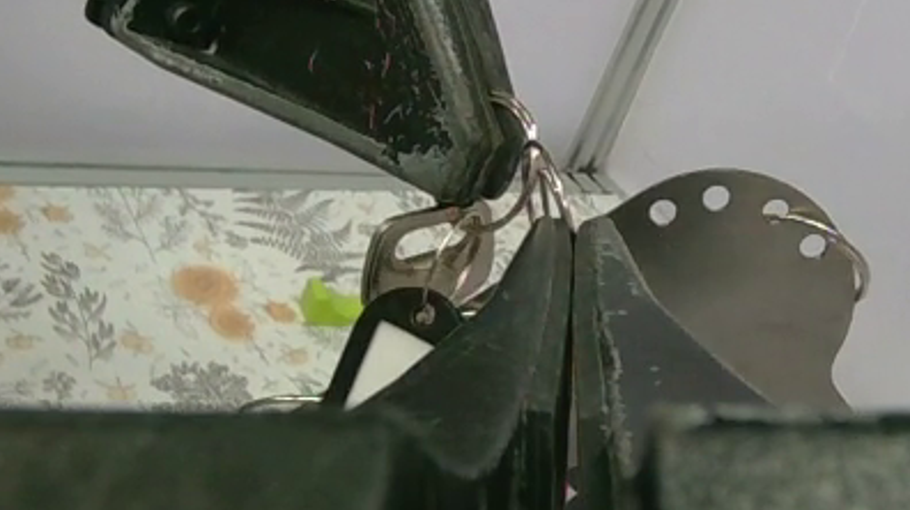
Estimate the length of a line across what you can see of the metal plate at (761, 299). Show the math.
Physical size ≈ 3.7 cm
Opposite edges: (667, 182), (838, 353)
Size in the image = √((838 - 667)² + (353 - 182)²) = 242 px
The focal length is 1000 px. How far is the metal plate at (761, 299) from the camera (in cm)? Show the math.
Depth = focal length · physical size / size in the image = 1000 · 3.7 / 242 = 15.3 cm
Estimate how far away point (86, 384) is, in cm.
57.6
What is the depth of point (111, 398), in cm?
57.4
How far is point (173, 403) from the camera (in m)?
0.59
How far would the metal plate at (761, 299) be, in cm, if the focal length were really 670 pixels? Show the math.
Depth = focal length · physical size / size in the image = 670 · 3.7 / 242 = 10.2 cm
